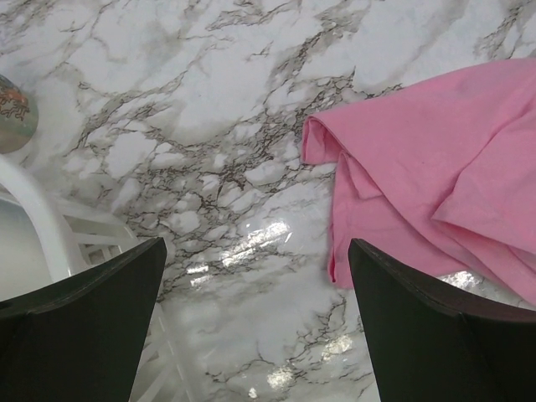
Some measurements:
Which side of the image is free of the patterned mug @ column 19, row 116, left or right?
[a] right
[b] left
a
If the patterned mug @ column 19, row 116 were pushed to the right in the image, would it end up nearer the photo's centre?
[a] yes
[b] no
a
